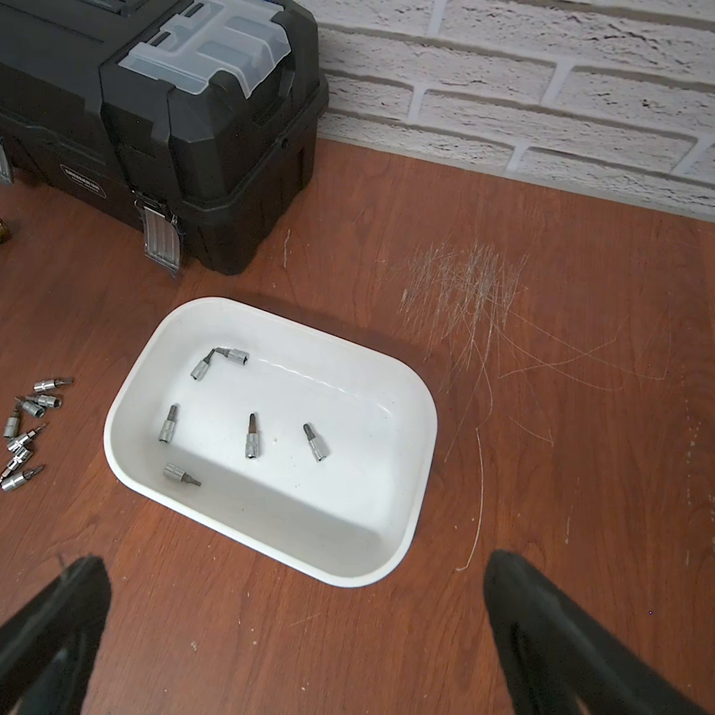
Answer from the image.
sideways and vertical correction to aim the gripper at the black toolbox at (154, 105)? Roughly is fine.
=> Shift 12 cm left and 11 cm up.
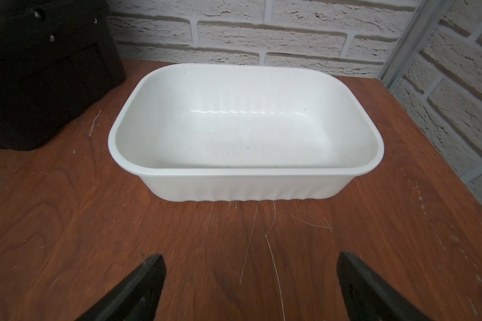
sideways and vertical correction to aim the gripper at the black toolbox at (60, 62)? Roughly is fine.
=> Shift 22 cm left and 9 cm up.
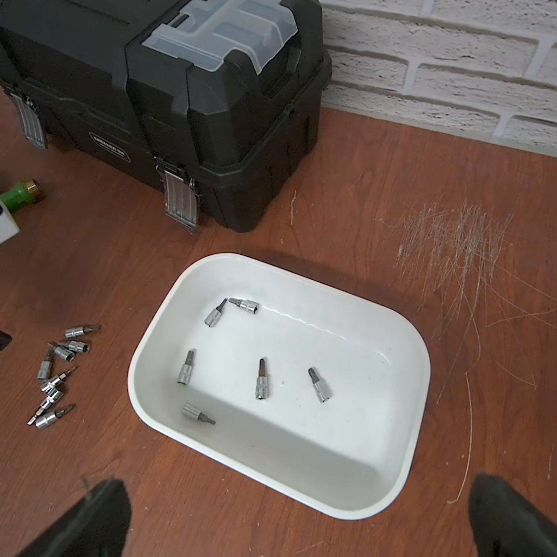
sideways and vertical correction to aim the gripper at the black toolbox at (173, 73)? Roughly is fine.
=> Shift 11 cm left and 11 cm up.
